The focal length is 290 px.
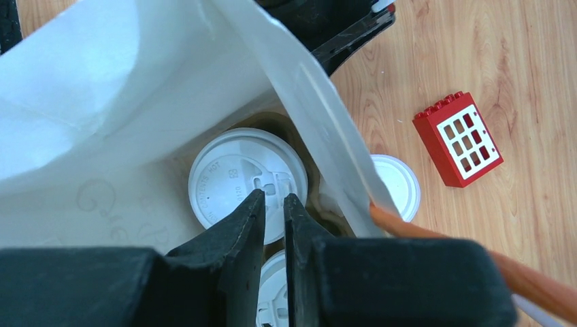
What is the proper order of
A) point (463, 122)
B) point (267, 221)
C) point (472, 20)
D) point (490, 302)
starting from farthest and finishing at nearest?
point (472, 20) > point (463, 122) > point (267, 221) > point (490, 302)

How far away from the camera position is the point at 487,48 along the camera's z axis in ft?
1.255

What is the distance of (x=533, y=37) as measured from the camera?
0.392m

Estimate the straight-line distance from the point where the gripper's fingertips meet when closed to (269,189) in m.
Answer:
0.005

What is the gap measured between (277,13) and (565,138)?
1.485ft

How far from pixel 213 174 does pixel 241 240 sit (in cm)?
7.6

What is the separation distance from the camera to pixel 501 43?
1.264 feet

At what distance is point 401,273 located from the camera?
3.2cm

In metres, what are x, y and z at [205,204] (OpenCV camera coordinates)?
(-0.043, 0.023, 0.157)

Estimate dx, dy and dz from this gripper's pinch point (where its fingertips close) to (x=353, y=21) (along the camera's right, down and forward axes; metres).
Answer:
(0.051, -0.111, 0.043)

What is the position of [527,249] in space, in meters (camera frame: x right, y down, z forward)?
(0.328, 0.119, 0.392)

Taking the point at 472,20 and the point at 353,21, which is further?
the point at 472,20

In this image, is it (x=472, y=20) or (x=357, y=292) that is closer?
(x=357, y=292)

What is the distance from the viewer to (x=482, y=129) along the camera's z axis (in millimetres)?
345

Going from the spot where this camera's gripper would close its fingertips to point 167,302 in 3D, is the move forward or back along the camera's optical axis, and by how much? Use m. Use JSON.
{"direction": "back", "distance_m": 0.108}

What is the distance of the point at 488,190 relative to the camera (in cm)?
38.3

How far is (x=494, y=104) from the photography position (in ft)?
1.260

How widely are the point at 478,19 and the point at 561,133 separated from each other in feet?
0.640

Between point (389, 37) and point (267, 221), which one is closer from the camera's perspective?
point (267, 221)

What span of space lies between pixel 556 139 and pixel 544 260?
0.547 ft

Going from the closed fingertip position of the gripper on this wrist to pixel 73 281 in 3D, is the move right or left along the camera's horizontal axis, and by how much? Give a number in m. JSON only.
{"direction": "left", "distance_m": 0.017}

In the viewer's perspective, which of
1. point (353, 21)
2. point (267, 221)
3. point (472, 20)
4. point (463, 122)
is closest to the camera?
point (267, 221)

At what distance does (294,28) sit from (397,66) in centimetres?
22.1

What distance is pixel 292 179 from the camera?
0.151 metres

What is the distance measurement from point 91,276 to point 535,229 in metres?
0.518

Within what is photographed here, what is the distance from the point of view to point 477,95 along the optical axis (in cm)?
38.1

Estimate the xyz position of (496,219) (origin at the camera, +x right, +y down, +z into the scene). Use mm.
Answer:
(281, 77, 385)
